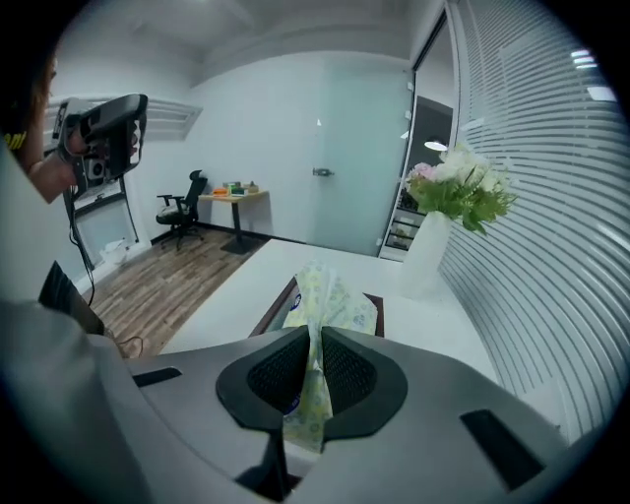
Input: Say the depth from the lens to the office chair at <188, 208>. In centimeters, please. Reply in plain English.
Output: Depth: 163 cm.
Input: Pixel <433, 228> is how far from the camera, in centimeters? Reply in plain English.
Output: Close to 24 cm.
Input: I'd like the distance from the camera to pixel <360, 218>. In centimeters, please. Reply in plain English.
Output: Its depth is about 165 cm.
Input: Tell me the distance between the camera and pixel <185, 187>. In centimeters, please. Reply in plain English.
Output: Approximately 190 cm.
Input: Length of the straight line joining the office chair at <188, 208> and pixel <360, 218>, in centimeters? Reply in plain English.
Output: The distance is about 228 cm.
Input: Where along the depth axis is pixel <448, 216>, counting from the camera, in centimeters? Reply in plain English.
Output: Maybe 22 cm.
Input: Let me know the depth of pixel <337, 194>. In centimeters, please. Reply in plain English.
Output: Pixel <337, 194> sits about 158 cm away.
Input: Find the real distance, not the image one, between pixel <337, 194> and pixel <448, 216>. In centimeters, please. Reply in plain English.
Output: roughly 147 cm
